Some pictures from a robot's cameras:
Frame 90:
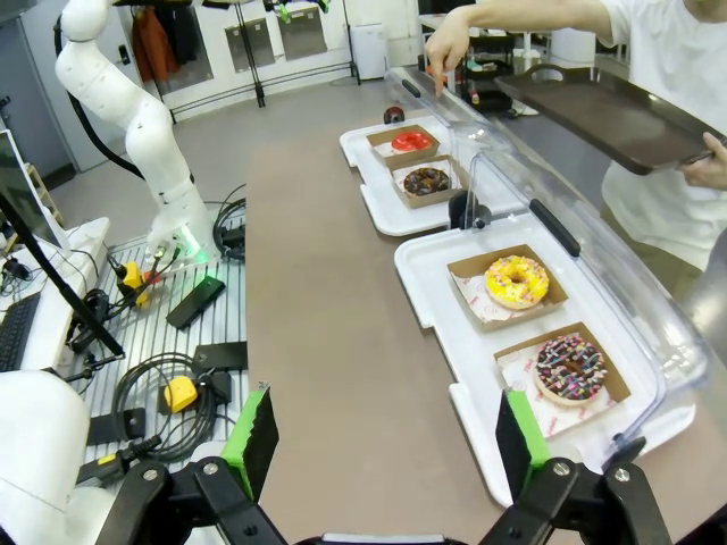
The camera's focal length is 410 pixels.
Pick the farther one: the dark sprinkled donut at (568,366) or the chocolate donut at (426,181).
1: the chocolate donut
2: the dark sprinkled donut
1
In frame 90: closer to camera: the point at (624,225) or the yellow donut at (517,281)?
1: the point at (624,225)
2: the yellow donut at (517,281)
2
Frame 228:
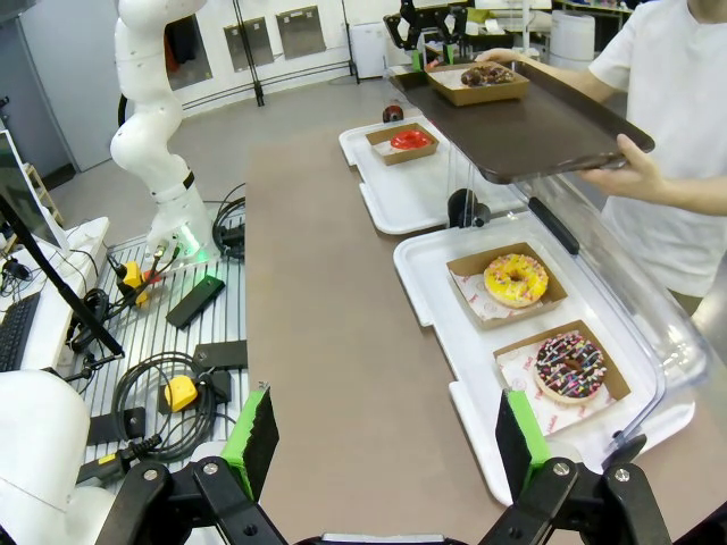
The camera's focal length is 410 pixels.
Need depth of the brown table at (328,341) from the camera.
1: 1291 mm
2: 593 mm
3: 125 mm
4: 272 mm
2
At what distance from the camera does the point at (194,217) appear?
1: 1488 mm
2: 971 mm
2
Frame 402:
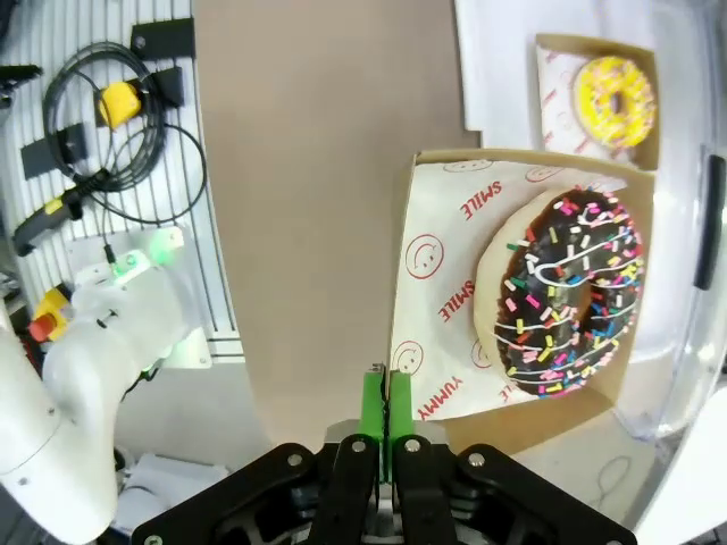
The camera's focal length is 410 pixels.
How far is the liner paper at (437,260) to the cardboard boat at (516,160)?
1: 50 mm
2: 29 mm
1
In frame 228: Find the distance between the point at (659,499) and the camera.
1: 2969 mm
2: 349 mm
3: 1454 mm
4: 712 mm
2
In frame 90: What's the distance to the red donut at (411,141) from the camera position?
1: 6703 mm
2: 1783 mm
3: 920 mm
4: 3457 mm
3
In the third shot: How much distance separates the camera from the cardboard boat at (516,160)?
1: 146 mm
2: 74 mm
1
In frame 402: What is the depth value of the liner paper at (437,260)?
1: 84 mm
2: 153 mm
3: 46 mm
2
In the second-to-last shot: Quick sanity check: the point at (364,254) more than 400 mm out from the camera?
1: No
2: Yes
2
